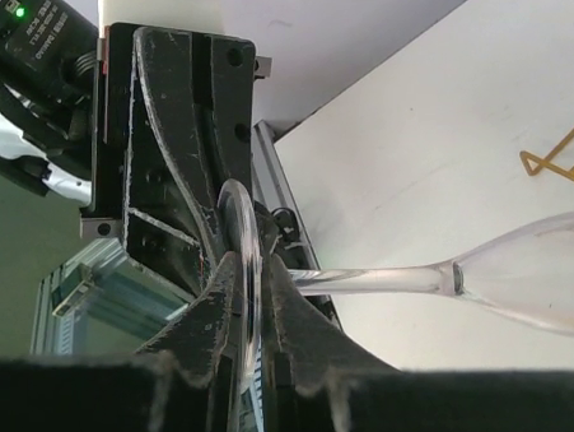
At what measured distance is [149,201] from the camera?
20.6 cm

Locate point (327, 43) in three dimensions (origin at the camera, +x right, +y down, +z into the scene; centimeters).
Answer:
(6.1, -26.2, 75.6)

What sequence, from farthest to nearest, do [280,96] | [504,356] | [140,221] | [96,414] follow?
[280,96] > [504,356] > [140,221] > [96,414]

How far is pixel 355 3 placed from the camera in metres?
0.720

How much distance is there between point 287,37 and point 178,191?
594 millimetres

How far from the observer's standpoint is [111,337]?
899 millimetres

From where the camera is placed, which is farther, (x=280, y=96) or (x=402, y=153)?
(x=280, y=96)

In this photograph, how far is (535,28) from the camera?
1.967ft

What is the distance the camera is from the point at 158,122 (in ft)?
0.624

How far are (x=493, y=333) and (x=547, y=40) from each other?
0.351 m

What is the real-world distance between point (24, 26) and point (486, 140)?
480mm

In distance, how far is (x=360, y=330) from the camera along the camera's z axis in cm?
53.7

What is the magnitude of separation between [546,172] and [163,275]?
1.432 ft

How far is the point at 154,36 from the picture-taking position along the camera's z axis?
0.639ft

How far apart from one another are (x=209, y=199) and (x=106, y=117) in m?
0.061

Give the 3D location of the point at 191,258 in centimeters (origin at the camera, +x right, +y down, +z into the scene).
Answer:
(-3.8, 1.7, 19.6)

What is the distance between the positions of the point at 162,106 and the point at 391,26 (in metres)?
0.653

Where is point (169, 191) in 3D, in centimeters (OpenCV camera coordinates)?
(-4.9, -1.0, 20.5)

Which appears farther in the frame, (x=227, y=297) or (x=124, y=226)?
(x=124, y=226)

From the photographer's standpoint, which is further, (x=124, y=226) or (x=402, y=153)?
(x=402, y=153)

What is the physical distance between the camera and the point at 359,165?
655mm

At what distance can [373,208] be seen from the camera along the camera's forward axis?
0.607 metres

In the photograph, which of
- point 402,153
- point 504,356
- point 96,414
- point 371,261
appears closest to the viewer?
point 96,414
